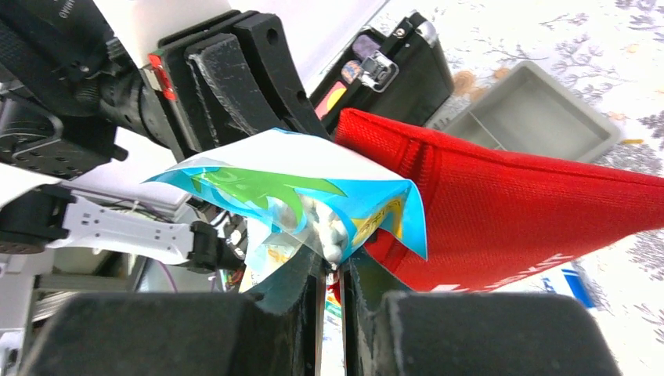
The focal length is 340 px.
Depth reading at the point at (352,141)? Answer in inches. No need to be exact. Answer: 5 inches
Depth reading at the point at (485,44)? Answer in inches. No need to be exact. Answer: 19 inches
Depth reading at the point at (101,71)? Answer in inches. No need to be exact. Answer: 7 inches
Depth reading at the point at (110,219)? Answer in inches. No need to be exact. Answer: 19 inches
Depth reading at the point at (240,194)? Answer in inches. No need to be exact. Answer: 4 inches
Depth reading at the point at (372,213)? Answer in inches. No need to be exact. Answer: 4 inches
The point at (254,117) is how far from the camera? Answer in inches. No need to be exact. Answer: 6 inches
